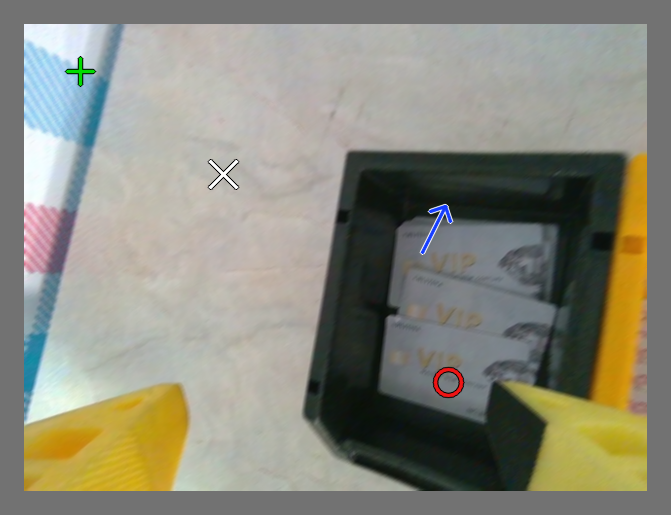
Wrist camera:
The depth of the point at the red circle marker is 23.5 cm.
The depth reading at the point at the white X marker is 34.8 cm.
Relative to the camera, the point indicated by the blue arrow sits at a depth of 24.0 cm.
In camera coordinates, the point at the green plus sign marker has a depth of 45.9 cm.
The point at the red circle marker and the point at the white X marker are 25.6 cm apart.
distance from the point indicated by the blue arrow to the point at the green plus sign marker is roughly 47.5 cm
